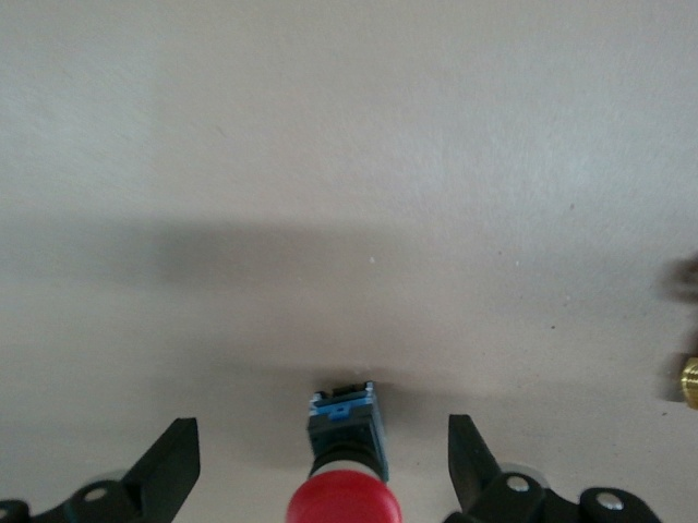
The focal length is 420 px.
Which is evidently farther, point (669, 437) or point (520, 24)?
point (669, 437)

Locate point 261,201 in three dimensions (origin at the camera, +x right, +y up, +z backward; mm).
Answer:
(-42, 30, -194)

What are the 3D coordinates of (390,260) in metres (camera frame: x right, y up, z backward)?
(0.018, 0.002, -0.196)

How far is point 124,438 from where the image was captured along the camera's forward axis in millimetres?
214

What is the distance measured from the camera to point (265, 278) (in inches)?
7.84

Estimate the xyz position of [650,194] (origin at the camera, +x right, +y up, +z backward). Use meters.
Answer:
(0.134, 0.032, -0.189)

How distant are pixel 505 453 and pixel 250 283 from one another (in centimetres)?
15.1

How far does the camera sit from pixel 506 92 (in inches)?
7.23

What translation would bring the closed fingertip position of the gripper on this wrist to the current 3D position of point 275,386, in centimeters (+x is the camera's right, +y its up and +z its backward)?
(-2.7, 0.3, -4.3)

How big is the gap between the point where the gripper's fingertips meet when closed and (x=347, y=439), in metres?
0.014

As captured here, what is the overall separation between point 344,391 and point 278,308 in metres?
0.052

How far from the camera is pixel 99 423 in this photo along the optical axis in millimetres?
213

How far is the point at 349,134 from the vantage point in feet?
0.618

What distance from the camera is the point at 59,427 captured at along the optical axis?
0.701 feet

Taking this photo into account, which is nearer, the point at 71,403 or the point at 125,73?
the point at 125,73

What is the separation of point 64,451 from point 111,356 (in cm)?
5.9

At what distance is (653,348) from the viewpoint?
199 millimetres

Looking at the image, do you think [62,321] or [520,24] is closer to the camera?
[520,24]

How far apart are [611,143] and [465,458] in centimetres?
15.1

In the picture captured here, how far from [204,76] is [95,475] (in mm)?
207

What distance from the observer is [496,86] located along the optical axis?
0.602ft

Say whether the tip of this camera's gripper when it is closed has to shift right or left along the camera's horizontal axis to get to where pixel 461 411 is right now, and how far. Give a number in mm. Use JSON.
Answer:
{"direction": "right", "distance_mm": 64}

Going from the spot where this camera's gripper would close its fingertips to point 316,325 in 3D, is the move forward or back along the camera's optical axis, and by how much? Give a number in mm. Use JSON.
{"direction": "forward", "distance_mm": 38}

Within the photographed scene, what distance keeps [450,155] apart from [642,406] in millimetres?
154

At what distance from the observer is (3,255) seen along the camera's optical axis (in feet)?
0.659
